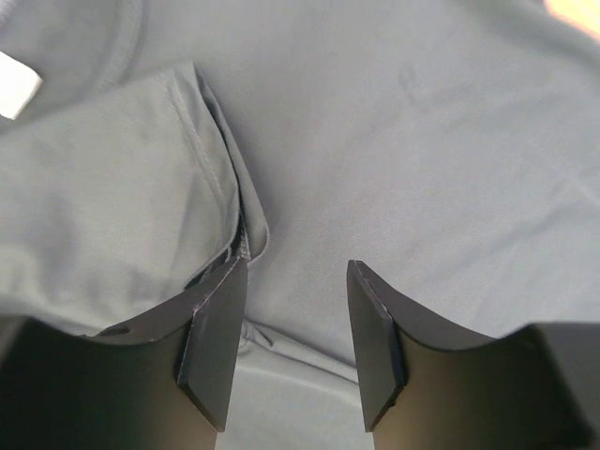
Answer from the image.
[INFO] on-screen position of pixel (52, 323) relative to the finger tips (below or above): Below
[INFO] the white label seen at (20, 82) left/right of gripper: Left
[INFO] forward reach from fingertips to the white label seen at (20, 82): 8.1 cm
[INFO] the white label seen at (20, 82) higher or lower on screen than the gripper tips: Higher
